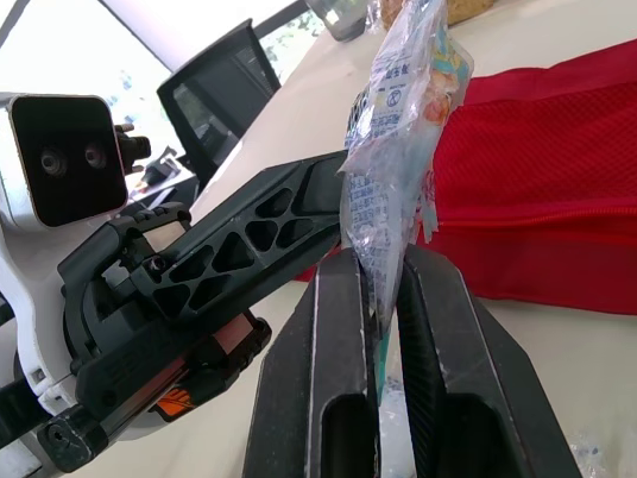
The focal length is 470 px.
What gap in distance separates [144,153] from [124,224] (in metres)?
0.067

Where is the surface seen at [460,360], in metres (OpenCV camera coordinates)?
(0.019, 0.016, 0.063)

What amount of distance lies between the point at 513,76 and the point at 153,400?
31.8cm

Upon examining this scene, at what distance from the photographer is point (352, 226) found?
0.094 metres

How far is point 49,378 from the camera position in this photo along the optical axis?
0.136 m

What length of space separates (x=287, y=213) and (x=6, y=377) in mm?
119

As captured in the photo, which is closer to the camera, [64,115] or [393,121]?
[393,121]

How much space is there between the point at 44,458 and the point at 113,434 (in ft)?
0.185

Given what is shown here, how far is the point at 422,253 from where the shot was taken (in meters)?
0.089

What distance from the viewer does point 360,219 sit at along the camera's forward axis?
0.302 feet

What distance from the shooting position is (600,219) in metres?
0.216

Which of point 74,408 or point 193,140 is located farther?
point 193,140

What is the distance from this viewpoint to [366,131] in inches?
3.78

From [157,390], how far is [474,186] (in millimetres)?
221

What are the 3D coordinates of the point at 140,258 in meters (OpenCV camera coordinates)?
(-0.054, 0.006, 0.140)

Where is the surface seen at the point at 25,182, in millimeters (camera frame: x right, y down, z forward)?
(-91, -18, 143)

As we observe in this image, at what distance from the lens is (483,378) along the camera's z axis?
0.200 feet

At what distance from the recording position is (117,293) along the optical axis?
0.143 meters

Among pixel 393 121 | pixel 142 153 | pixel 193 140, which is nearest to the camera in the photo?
pixel 393 121

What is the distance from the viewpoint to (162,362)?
0.135 metres

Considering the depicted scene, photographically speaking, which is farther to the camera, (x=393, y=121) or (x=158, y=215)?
(x=158, y=215)

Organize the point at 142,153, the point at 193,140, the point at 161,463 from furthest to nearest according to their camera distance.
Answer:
the point at 193,140 → the point at 161,463 → the point at 142,153

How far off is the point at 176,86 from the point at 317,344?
3.834 ft
